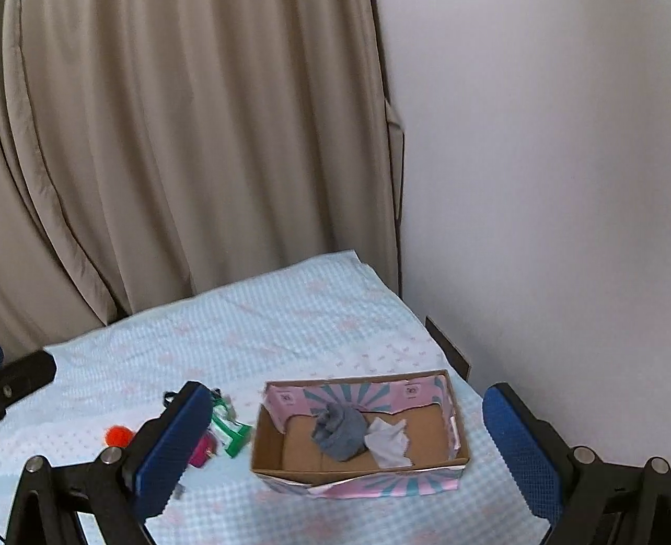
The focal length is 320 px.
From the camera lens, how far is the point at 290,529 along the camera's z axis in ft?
1.187

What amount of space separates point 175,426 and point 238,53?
0.899 meters

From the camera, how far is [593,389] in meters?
0.376

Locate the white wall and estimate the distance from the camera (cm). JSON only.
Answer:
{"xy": [579, 198], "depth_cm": 35.3}

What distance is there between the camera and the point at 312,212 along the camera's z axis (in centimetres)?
99.3

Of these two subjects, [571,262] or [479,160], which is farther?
[479,160]

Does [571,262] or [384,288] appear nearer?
[571,262]

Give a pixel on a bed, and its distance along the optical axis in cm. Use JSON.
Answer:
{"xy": [292, 537], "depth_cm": 34.8}

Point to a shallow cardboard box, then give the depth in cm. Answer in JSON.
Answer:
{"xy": [360, 451], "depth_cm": 45.5}

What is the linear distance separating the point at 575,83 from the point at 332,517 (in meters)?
0.708

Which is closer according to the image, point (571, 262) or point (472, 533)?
point (472, 533)

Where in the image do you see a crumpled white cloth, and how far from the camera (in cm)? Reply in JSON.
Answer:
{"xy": [387, 441], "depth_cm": 45.8}

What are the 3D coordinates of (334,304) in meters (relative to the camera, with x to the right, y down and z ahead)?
(-0.003, 0.080, 0.801)

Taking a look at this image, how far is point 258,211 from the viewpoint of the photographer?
0.933m

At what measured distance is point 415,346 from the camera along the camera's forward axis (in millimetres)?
652

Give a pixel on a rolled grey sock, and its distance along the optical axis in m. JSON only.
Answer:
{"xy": [339, 431], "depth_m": 0.448}

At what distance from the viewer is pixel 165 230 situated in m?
0.929

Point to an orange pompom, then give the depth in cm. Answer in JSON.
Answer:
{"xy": [118, 434], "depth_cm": 47.5}

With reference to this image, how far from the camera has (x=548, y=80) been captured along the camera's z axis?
32.5 centimetres

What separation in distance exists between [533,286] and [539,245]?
0.081 m

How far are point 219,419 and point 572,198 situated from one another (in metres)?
0.684

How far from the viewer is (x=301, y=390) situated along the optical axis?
1.662 ft

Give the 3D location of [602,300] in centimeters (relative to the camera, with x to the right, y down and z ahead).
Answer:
(39.2, 3.5, 34.9)
